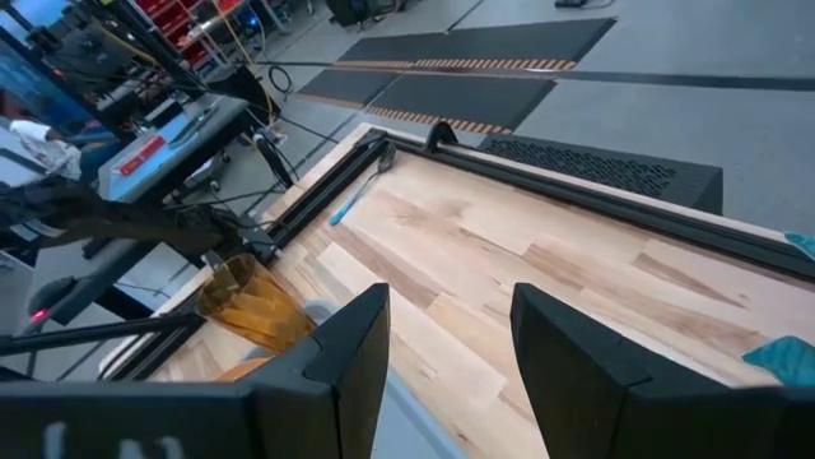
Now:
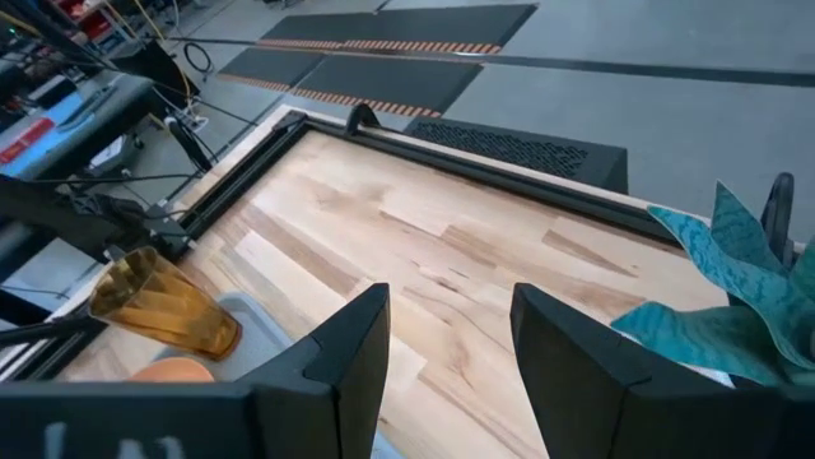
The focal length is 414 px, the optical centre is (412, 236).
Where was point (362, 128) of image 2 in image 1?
[441, 145]
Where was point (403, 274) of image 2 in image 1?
[482, 291]
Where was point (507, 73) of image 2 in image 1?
[582, 88]
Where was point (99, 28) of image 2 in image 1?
[198, 56]
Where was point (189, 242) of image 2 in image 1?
[275, 251]
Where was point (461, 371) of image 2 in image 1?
hidden
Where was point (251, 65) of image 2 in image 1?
[328, 85]
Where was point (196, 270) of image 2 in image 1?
[282, 277]
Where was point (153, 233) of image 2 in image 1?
[245, 241]
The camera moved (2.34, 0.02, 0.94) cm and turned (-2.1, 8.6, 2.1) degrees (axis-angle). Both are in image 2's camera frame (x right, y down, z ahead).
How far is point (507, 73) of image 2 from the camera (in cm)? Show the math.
Same point in image 1: (582, 88)
Lens distortion: small
With the camera's turn undone = (582, 88) rotated by (2.1, -8.6, -2.1) degrees = (509, 73)
Parallax in x = 509 − 507 = 2 px, too small to triangulate
Estimated depth ≈ 238.1 cm
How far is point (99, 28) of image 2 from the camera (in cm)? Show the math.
Same point in image 1: (198, 56)
Lens distortion: small
With the camera's turn undone = (198, 56) rotated by (2.1, -8.6, -2.1) degrees = (99, 29)
Parallax in y = 29 − 28 = 1 px, too small to triangulate
Estimated depth ≈ 529.6 cm
